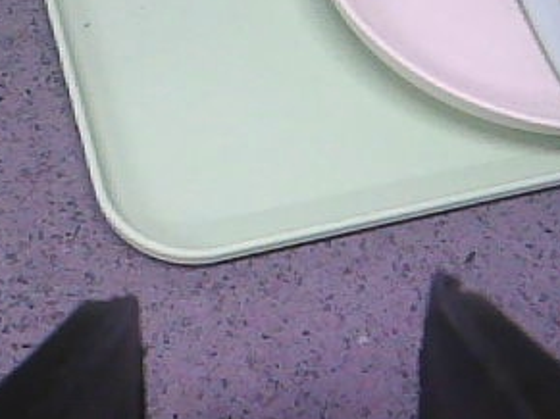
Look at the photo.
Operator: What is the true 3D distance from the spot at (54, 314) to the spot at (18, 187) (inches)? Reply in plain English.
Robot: The vector from the spot at (54, 314) to the spot at (18, 187) has a length of 2.0 inches.
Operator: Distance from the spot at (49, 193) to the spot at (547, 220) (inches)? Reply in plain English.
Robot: distance from the spot at (547, 220) to the spot at (49, 193) is roughly 7.3 inches
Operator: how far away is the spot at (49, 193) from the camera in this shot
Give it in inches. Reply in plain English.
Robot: Relative to the camera, the spot at (49, 193) sits at a depth of 13.2 inches.
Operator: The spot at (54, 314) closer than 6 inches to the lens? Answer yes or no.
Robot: no
